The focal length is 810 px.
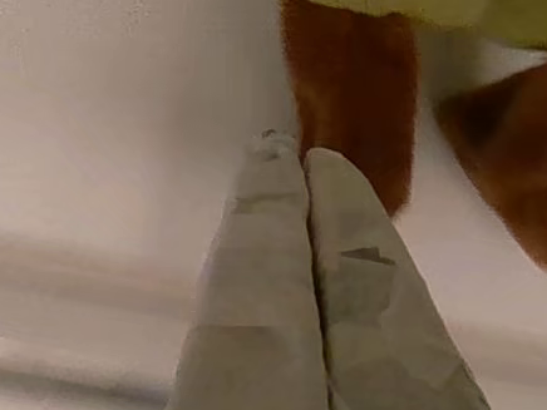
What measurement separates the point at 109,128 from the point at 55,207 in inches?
0.89

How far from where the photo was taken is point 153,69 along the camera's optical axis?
0.19m

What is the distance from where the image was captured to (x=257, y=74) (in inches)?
7.69

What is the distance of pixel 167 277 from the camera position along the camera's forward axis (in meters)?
0.19

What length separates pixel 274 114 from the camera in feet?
0.64

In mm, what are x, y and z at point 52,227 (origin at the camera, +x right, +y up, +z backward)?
(-53, -5, -189)

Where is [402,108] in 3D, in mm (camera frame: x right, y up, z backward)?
(27, 21, -178)

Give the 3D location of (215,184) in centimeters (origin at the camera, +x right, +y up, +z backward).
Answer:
(-1.4, 0.5, -19.3)

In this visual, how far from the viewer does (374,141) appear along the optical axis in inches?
6.90

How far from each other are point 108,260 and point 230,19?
6.5 centimetres

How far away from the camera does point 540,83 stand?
170 mm

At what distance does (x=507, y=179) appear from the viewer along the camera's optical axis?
0.587 feet

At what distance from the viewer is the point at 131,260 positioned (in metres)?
0.19

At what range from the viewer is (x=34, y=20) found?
18.8cm

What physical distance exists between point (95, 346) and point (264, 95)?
7.3cm
